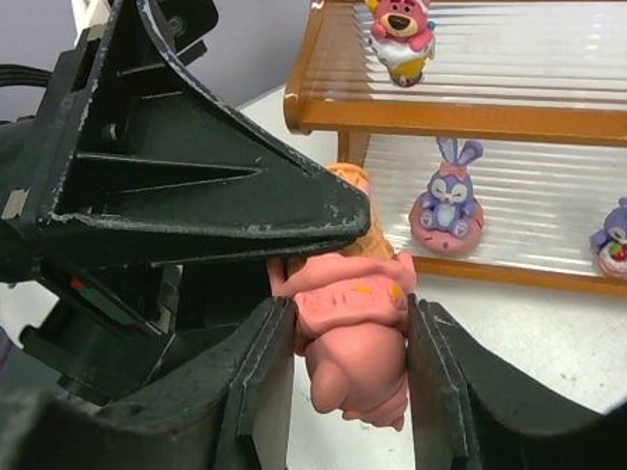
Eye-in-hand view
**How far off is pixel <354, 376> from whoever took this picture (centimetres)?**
about 13 centimeters

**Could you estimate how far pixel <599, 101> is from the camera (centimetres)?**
about 33 centimeters

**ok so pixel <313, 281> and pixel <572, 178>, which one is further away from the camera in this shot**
pixel <572, 178>

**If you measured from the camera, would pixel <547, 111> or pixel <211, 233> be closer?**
pixel <211, 233>

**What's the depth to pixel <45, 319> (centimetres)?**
about 36 centimeters

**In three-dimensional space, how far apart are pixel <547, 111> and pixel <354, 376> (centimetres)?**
about 26 centimeters

